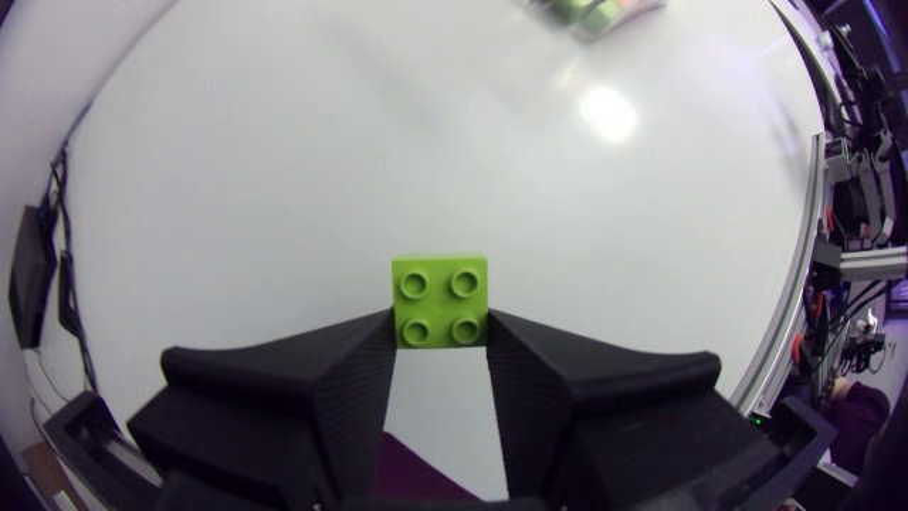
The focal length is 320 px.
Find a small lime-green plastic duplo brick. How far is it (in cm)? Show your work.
Location: (440, 281)
Endpoints: (393, 301), (487, 301)
Size in the image = 487 - 393 = 94 px
True size ≈ 3.1 cm
Distance from the camera = focal length * true size / size in the image = 320 * 3.1 / 94 = 10.6 cm
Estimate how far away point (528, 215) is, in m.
0.24
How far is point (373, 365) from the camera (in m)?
0.08
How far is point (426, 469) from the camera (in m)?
0.21
